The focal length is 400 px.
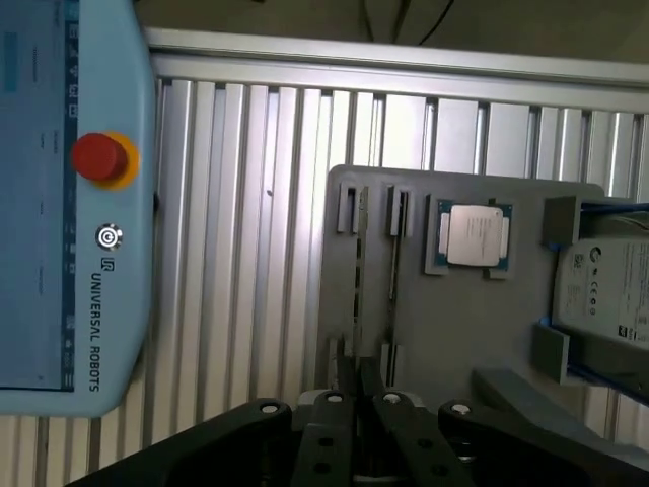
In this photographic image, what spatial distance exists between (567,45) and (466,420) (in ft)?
4.499

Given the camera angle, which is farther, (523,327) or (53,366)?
(523,327)

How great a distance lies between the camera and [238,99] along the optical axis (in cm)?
30.0

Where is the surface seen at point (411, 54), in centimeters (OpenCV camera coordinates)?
(6.6, -14.6, 29.8)

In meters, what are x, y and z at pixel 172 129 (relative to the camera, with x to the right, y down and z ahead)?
(-0.114, -0.090, 0.300)

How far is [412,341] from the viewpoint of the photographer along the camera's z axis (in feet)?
0.974

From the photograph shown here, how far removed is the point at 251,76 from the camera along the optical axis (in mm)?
299

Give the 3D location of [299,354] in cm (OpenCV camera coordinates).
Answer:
(-1.8, 8.1, 30.5)

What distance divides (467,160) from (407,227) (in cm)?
7.9

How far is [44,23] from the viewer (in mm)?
257

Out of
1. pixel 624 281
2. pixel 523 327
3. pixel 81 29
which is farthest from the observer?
pixel 523 327

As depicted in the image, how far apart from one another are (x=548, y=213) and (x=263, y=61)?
0.240m

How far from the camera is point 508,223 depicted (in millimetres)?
285

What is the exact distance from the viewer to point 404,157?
0.301 meters

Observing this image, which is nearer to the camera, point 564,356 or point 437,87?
point 564,356

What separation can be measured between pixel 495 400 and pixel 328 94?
0.246 metres

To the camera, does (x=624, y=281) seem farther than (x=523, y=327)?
No

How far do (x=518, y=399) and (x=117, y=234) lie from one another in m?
0.273

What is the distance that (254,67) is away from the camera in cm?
30.0

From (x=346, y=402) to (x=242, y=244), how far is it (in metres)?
0.210

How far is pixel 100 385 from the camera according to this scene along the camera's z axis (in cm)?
26.5

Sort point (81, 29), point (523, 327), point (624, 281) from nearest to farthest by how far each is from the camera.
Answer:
point (624, 281), point (81, 29), point (523, 327)

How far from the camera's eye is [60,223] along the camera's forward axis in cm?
26.5
